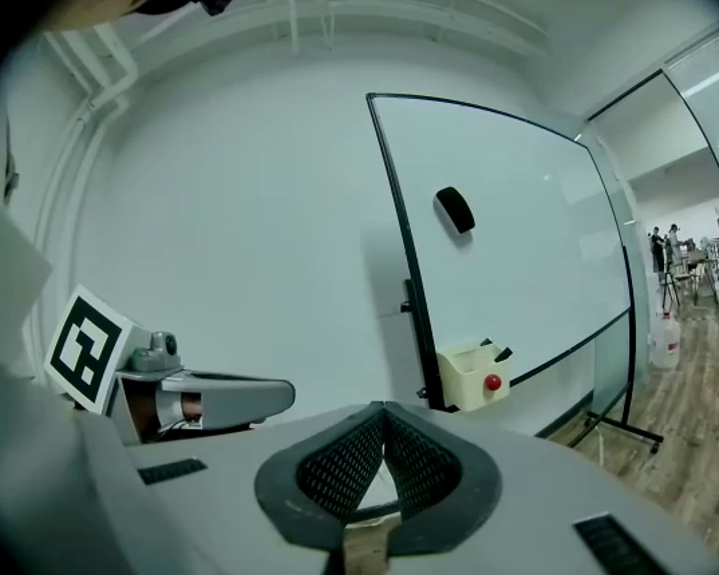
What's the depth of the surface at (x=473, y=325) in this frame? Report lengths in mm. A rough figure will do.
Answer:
417
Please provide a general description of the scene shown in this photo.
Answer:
The photo is a wide-angle indoor view looking past the closed dark jaws of a gripper towards a pale wall. A framed board on a stand occupies the middle and right of the view, and another grey device bearing a black-and-white marker is at the left. At the far right, a room with a wood-look floor, furniture and people is visible in the background.
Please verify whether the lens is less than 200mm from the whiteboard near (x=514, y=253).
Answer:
No
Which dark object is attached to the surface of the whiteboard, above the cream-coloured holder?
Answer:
A black eraser-like object
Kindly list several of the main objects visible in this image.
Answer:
Whiteboard, black eraser, cream-coloured holder, gripper, black-and-white square marker, plastic jug
